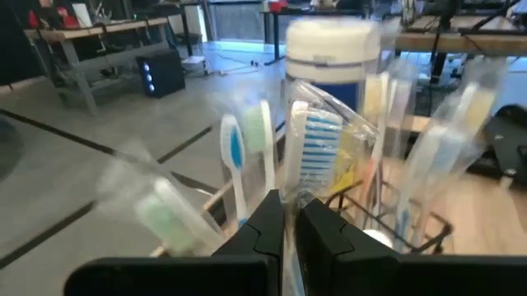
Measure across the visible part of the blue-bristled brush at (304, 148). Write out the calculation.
Actual size ≈ 1.8 cm
Opposite edges: (285, 145), (336, 154)
Size in the image = √((336 − 285)² + (154 − 145)²) = 52 px
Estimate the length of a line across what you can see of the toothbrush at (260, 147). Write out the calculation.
Actual size ≈ 1.6 cm
Opposite edges: (248, 149), (273, 146)
Size in the image = √((273 − 248)² + (149 − 146)²) = 25 px
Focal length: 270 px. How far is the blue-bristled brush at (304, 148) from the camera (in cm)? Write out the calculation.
Distance from the camera = focal length × actual size ÷ size in the image = 270 × 1.8 ÷ 52 = 9.3 cm
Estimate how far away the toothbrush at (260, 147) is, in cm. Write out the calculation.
Distance from the camera = focal length × actual size ÷ size in the image = 270 × 1.6 ÷ 25 = 17.3 cm
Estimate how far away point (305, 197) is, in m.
0.094
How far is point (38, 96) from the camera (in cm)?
350.9
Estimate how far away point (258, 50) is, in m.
4.665
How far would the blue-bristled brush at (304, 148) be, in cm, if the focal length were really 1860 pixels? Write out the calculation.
Distance from the camera = focal length × actual size ÷ size in the image = 1860 × 1.8 ÷ 52 = 64.4 cm
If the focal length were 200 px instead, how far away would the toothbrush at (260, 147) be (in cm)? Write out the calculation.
Distance from the camera = focal length × actual size ÷ size in the image = 200 × 1.6 ÷ 25 = 12.8 cm
